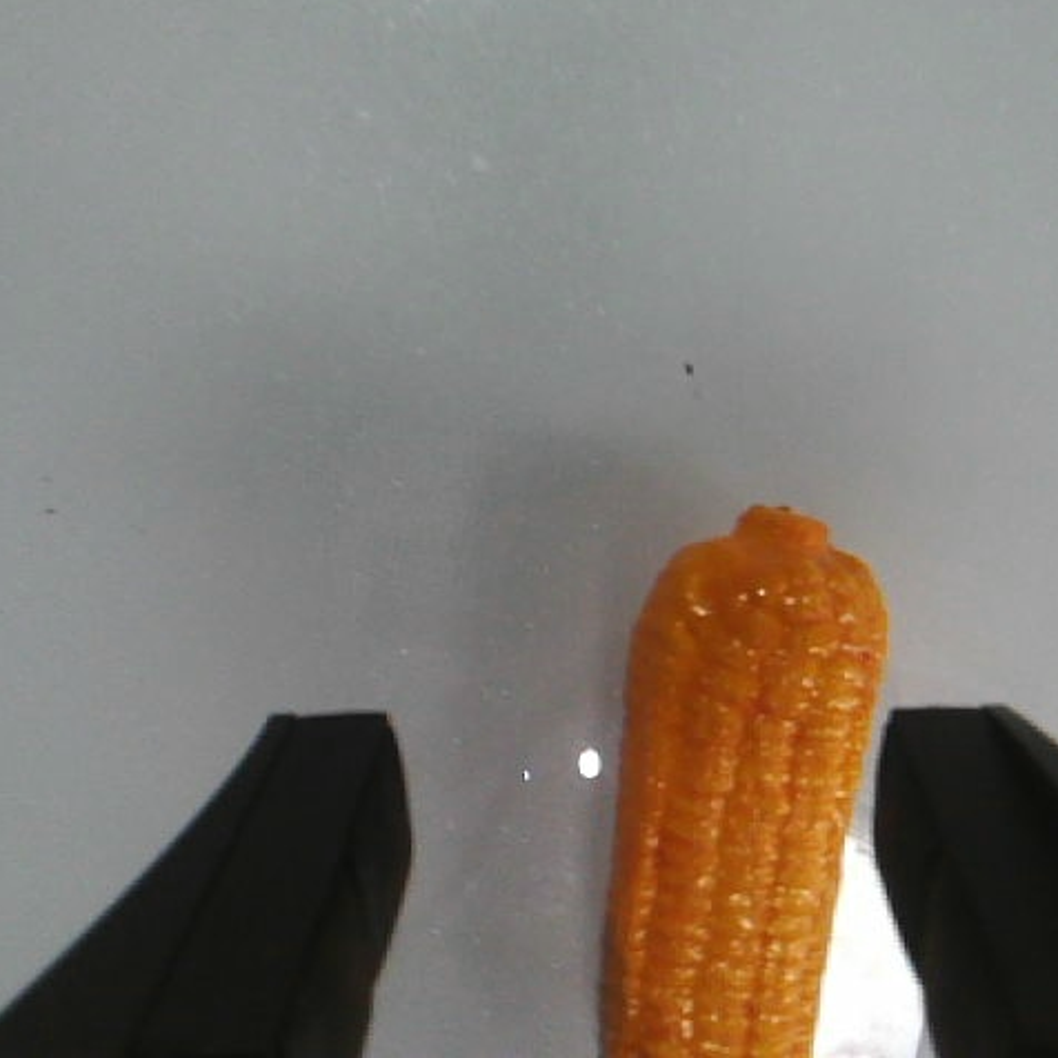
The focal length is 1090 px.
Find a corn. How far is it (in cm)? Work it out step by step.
Pixel: (763, 625)
Endpoints: (620, 776), (852, 796)
Size in pixels = √((852 − 620)² + (796 − 776)²) = 233 px
Actual size ≈ 4.1 cm
Distance from the camera = focal length × actual size ÷ size in pixels = 1090 × 4.1 ÷ 233 = 19.2 cm
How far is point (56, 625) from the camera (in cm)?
23.7
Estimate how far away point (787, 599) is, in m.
0.189
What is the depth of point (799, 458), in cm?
23.2
